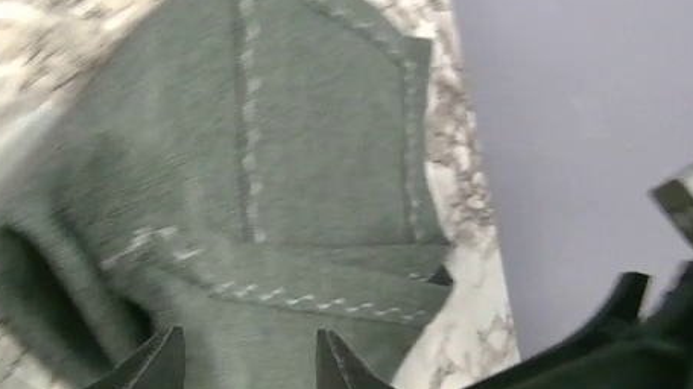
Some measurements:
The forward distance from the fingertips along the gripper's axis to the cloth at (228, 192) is 11 cm.
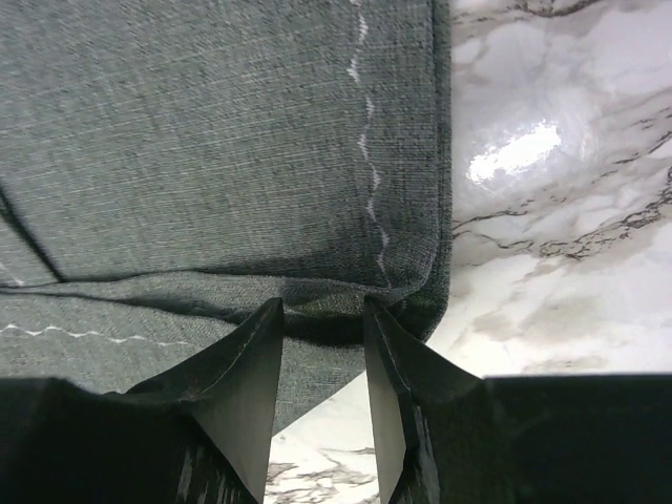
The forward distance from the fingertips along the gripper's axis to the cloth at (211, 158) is 3 cm.
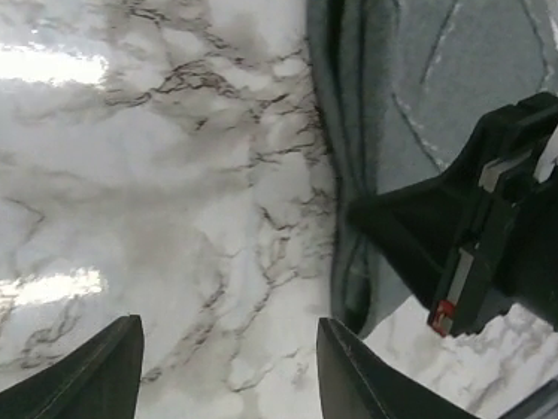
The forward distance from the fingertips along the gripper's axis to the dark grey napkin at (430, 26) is 27 cm.
